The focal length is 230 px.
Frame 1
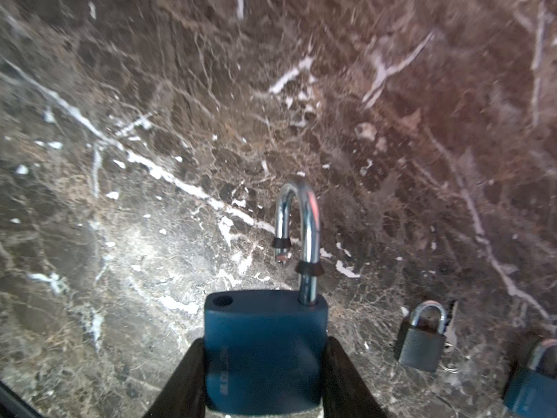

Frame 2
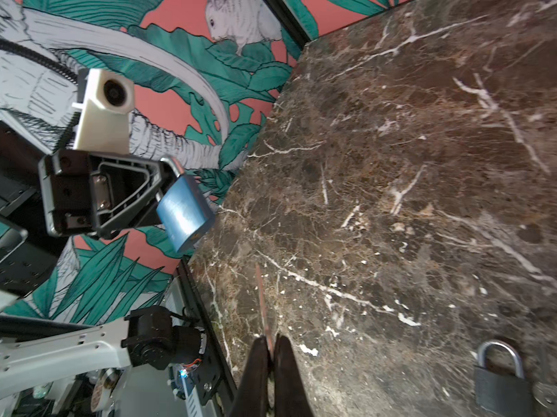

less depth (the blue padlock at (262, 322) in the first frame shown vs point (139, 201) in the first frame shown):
the blue padlock at (262, 322) in the first frame shown
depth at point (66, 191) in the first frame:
167 mm
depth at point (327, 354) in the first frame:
78 mm
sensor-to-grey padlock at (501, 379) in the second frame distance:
186 mm
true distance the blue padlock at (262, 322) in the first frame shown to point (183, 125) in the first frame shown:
152 mm
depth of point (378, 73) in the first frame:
188 mm
